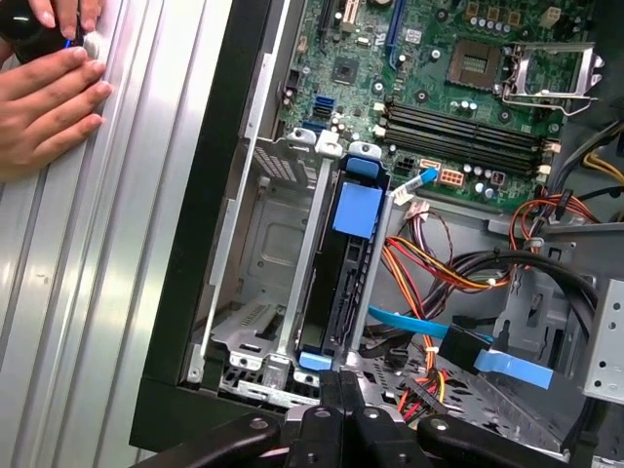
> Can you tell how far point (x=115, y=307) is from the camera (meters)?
About 0.370 meters.
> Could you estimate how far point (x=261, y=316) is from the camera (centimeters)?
29.1 centimeters from the camera.
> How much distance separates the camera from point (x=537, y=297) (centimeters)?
Maybe 29.6 centimeters.
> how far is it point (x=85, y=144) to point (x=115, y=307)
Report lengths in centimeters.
~16.1 centimeters
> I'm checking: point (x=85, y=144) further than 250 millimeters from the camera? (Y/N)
Y
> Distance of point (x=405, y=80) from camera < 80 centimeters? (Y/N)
Y
